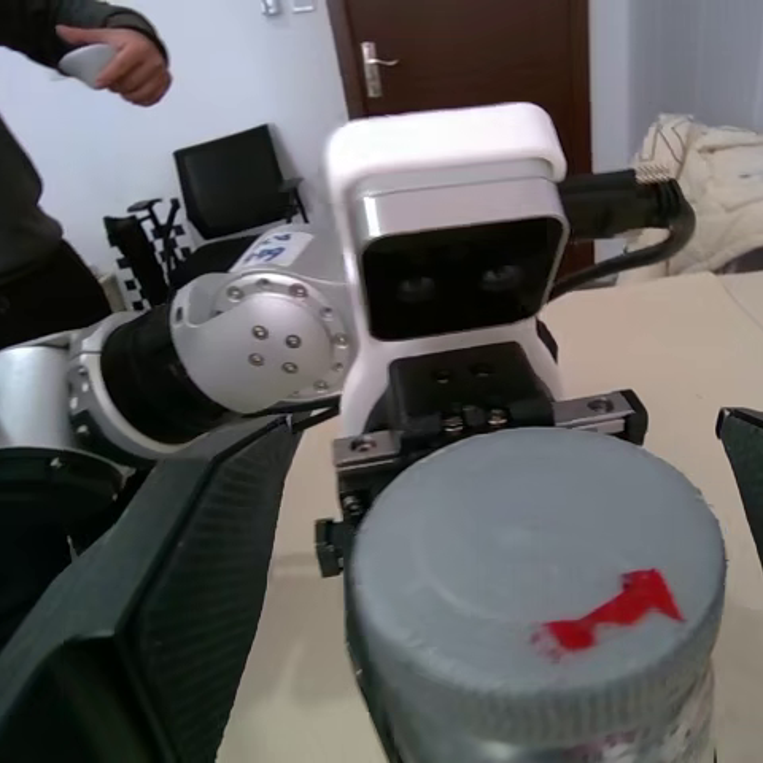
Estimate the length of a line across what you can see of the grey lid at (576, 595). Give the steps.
Actual size ≈ 4.4 cm
Endpoints: (345, 595), (724, 595)
Apparent size = 724 − 345 = 379 px
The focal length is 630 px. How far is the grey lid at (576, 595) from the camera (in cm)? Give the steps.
Depth = focal length × actual size ÷ apparent size = 630 × 4.4 ÷ 379 = 7.3 cm
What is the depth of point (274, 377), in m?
0.229
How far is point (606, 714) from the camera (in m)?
0.061
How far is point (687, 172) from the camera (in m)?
1.164
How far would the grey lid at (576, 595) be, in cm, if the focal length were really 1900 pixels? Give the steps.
Depth = focal length × actual size ÷ apparent size = 1900 × 4.4 ÷ 379 = 22.1 cm
